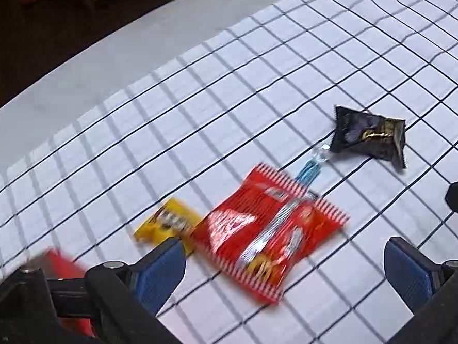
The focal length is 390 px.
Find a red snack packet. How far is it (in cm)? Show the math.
Location: (270, 222)
Endpoints: (230, 196), (302, 258)
Size in pixels = sqrt((302 - 230)^2 + (258 - 196)^2) = 95 px
True size ≈ 7.7 cm
Depth = focal length * true size / size in pixels = 390 * 7.7 / 95 = 31.6 cm
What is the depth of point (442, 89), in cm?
39.1
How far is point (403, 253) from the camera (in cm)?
11.7
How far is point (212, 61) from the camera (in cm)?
43.0
